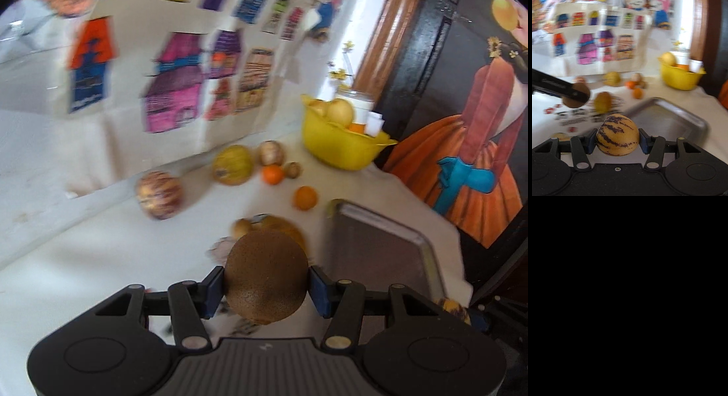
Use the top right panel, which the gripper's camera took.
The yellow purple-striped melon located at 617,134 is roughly 1.7in across.
